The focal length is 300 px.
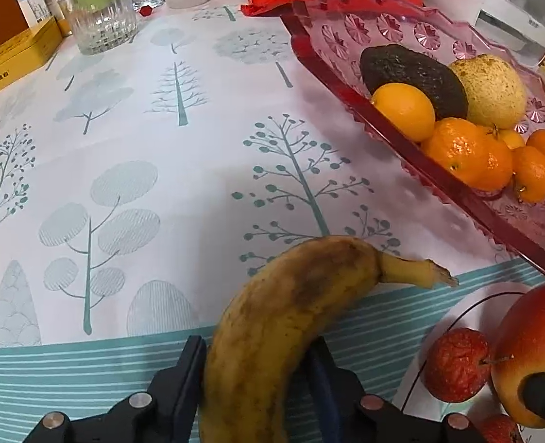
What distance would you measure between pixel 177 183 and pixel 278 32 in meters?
0.213

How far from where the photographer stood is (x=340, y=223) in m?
0.153

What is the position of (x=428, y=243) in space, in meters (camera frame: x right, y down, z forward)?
(0.087, 0.009, 0.151)

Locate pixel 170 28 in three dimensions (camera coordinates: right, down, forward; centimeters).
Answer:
(-10.9, -22.7, 27.8)

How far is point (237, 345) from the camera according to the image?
9.3 cm

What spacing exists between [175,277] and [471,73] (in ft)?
0.774

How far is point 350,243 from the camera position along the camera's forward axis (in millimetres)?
122

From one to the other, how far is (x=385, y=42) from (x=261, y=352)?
0.251m

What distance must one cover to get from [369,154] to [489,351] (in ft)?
0.430

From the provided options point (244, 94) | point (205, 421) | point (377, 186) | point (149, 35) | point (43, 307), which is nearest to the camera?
point (205, 421)

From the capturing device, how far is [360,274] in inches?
4.51

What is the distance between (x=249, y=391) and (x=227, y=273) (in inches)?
2.42

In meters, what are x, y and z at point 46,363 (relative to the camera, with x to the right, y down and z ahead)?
(-0.115, 0.068, 0.107)

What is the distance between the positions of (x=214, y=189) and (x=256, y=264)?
0.161 feet

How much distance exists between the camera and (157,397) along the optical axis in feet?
0.235

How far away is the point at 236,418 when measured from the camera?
8.0 centimetres

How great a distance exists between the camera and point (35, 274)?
0.130 meters

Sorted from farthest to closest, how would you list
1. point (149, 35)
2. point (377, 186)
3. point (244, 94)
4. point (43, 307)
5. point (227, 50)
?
point (149, 35)
point (227, 50)
point (244, 94)
point (377, 186)
point (43, 307)

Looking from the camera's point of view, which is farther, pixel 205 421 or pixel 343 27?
pixel 343 27

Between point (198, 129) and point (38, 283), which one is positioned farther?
point (198, 129)

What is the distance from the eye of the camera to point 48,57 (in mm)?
273

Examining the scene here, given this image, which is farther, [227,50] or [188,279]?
[227,50]

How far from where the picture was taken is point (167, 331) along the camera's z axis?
4.78 inches
